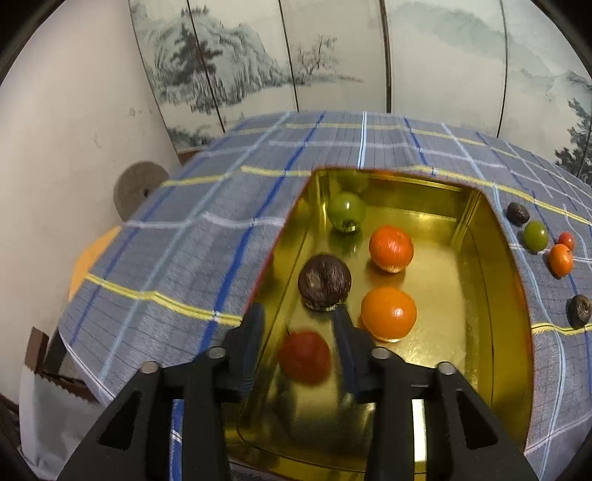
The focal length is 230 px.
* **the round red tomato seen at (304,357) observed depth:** 12.3 cm
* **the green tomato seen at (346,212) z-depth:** 19.4 cm
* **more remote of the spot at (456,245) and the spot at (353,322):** the spot at (456,245)
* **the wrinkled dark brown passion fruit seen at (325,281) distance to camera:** 15.3 cm
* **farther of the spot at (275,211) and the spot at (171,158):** the spot at (171,158)
